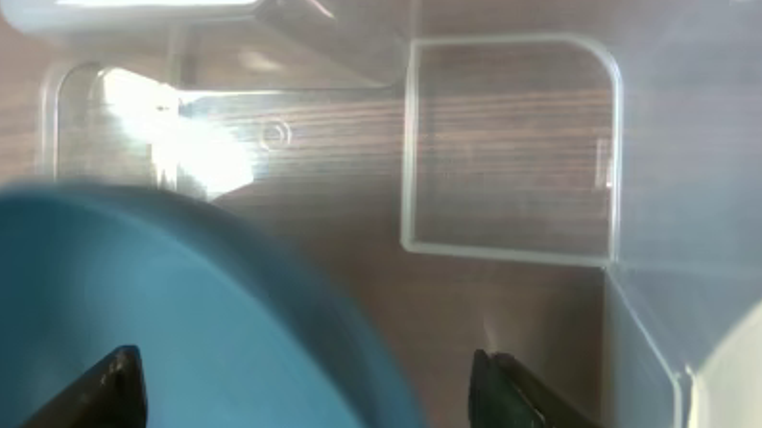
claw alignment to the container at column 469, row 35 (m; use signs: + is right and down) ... 0.050, -0.016
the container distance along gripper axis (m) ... 0.145
